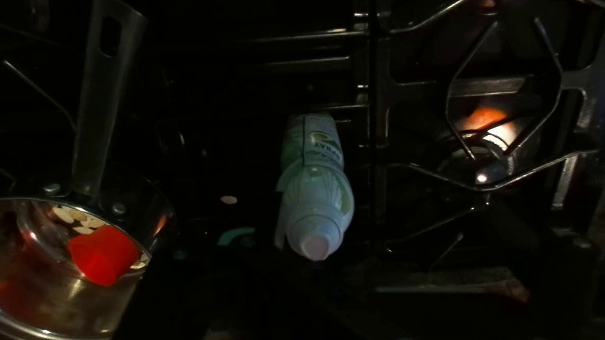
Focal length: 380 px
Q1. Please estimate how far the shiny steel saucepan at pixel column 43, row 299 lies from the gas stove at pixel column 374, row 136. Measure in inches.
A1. 15.3in

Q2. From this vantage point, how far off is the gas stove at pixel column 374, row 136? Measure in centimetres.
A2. 37.9cm

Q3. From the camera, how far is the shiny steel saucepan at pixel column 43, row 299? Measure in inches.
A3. 16.1in

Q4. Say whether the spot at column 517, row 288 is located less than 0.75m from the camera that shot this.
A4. yes

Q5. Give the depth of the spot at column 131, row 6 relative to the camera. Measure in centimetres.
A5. 21.5cm

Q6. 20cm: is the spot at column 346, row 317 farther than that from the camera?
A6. no

